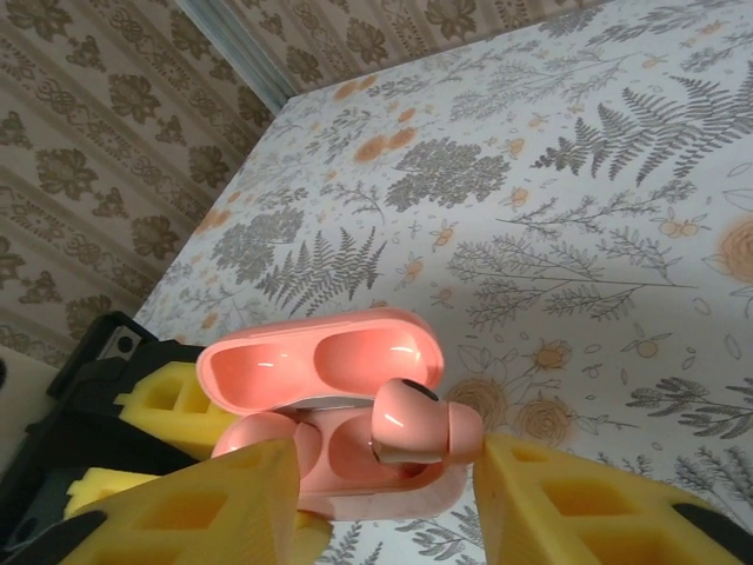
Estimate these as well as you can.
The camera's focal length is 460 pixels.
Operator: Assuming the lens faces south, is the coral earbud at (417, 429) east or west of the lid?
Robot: West
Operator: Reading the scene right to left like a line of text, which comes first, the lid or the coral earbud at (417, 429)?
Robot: The coral earbud
